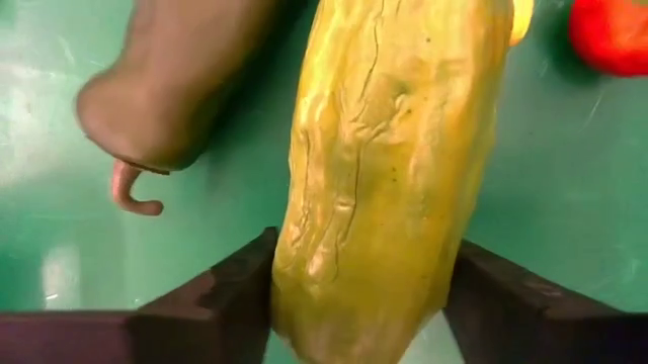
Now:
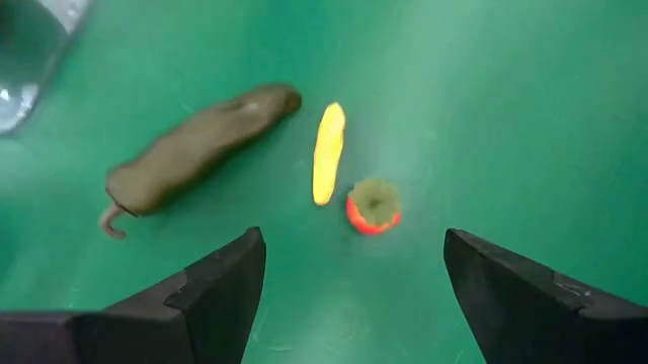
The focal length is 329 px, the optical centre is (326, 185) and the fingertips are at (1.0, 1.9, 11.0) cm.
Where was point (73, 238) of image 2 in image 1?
[94, 230]
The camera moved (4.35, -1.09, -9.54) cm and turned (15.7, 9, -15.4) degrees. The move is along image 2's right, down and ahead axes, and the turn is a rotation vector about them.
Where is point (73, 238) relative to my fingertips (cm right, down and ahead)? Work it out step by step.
Same point in image 1: (94, 230)
Lens distortion: small
Corrected for the turn = (94, 230) rotated by (-15.7, -9, 15.4) degrees = (-28, 254)
Parallax in x = -28 - 73 = -101 px
Pixels from centre = -28 - 326 = -354 px
Depth = (focal length * move right - pixels from centre * move ahead) / parallax = (329 * 4.35 - (-354) * (-9.54)) / (-101) = (1431.15 - 3377.16) / (-101) = -1946.01 / (-101) = 19.3 cm
Right of the camera ≈ -15.1 cm
Down from the camera ≈ 3.1 cm
Offset = (right, down, depth) - fingertips = (-15.1, 3.1, 19.3) - (1.0, 1.9, 11.0) = (-16.1, 1.2, 8.3) cm
Between the fingers? no
